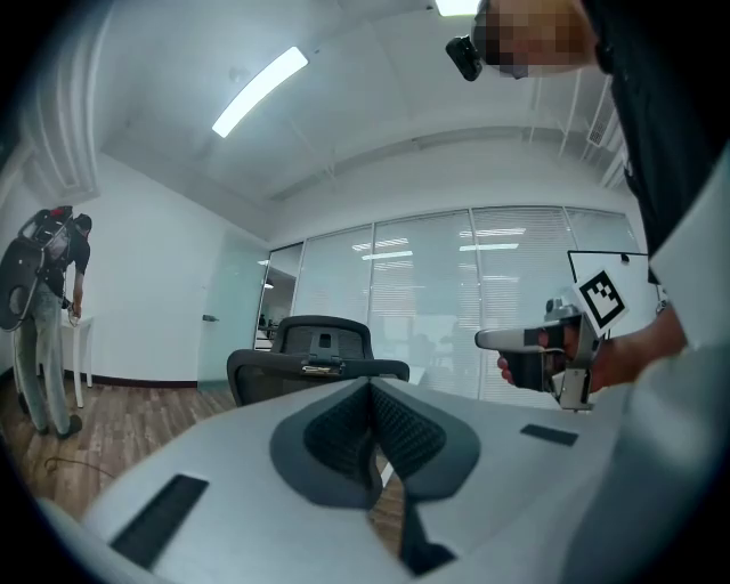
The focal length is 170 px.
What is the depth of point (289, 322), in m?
0.48
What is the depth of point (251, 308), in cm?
248.9
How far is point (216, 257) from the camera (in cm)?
196.2
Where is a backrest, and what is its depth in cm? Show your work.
Pixel: (348, 338)
Edges: (278, 332), (370, 340)
Apparent size = sqrt((370 - 278)**2 + (340 - 332)**2) = 92 px
Physical size ~ 28.5 cm
Depth = focal length * physical size / apparent size = 170 * 28.5 / 92 = 52.7 cm
